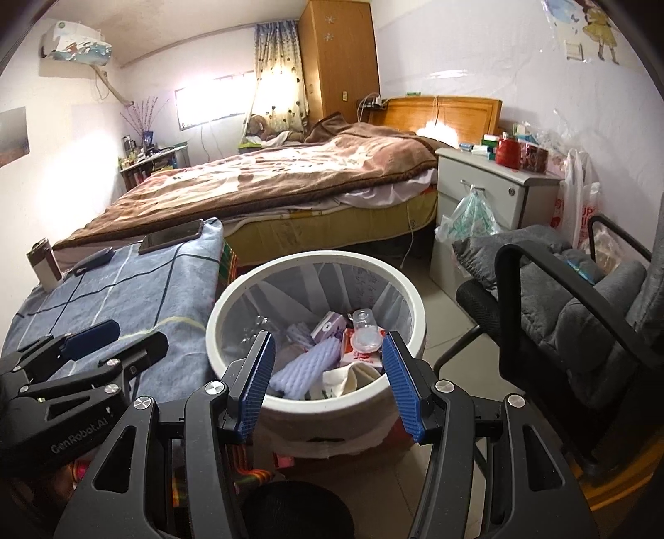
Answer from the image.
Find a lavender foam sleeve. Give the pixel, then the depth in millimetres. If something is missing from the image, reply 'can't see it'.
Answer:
(x=301, y=367), 269 mm
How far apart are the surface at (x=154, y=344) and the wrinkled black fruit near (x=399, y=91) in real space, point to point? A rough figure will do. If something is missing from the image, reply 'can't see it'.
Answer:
can't see it
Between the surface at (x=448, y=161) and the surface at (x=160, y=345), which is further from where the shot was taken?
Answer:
the surface at (x=448, y=161)
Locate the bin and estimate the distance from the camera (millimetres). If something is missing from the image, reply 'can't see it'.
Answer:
(x=233, y=303), 307 mm
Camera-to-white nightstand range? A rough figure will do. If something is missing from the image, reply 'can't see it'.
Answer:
585 mm
